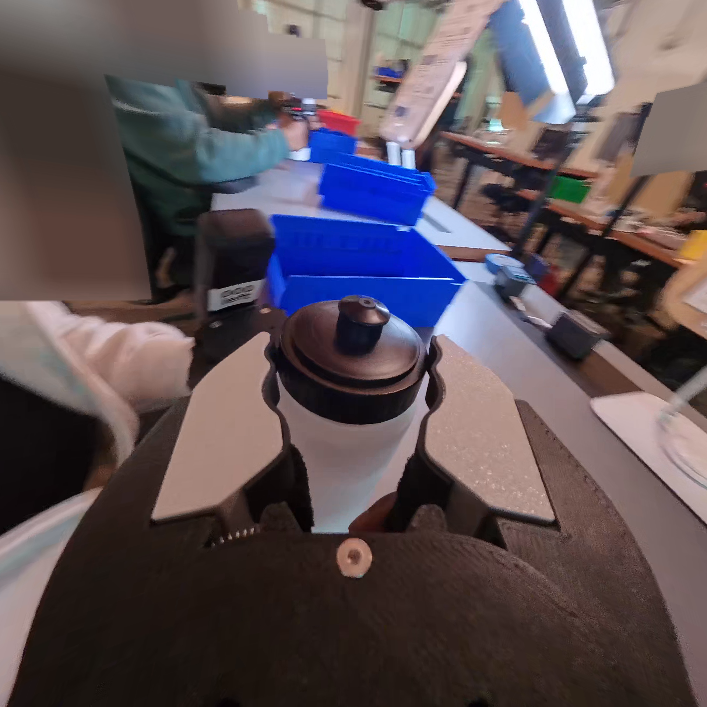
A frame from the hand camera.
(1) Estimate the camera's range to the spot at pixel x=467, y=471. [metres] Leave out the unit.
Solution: 0.069
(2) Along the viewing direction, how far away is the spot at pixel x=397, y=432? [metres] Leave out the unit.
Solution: 0.133
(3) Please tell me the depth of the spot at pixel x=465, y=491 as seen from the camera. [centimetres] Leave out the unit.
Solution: 6.5
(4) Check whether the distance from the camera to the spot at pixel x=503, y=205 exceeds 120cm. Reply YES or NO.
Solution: YES
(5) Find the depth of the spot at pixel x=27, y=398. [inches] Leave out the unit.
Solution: 7.1
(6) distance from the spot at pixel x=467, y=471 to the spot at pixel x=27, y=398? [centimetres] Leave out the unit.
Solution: 25.1
